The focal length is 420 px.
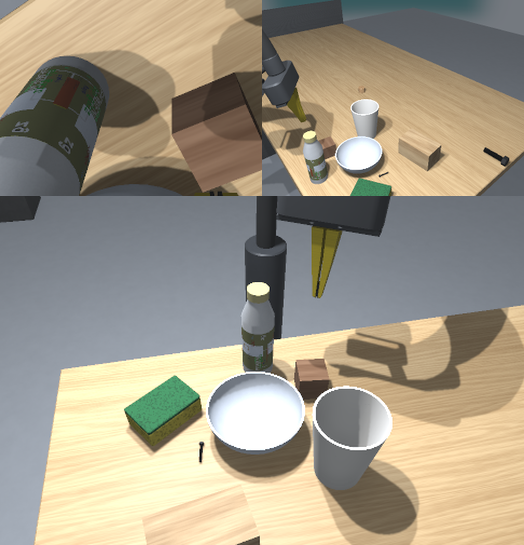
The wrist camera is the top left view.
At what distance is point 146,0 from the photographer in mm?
231

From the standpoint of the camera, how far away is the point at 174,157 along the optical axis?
27.6cm

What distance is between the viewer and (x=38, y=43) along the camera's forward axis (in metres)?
0.249

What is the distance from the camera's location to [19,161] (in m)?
0.158

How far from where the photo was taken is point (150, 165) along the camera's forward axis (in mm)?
281
